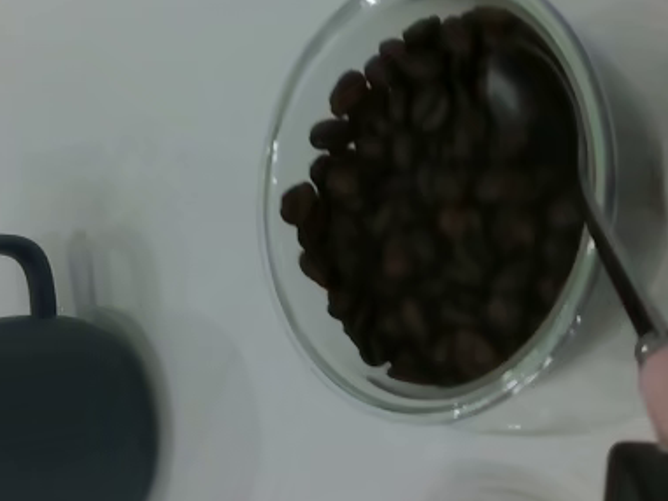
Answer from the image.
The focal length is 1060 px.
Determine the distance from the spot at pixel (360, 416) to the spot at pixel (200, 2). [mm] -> 157 millimetres
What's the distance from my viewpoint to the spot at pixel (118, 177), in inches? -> 15.9 inches
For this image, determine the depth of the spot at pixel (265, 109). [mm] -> 346 millimetres
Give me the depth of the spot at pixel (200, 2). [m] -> 0.371 metres
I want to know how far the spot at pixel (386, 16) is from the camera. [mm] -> 241 millimetres
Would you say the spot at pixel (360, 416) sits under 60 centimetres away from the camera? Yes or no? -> Yes
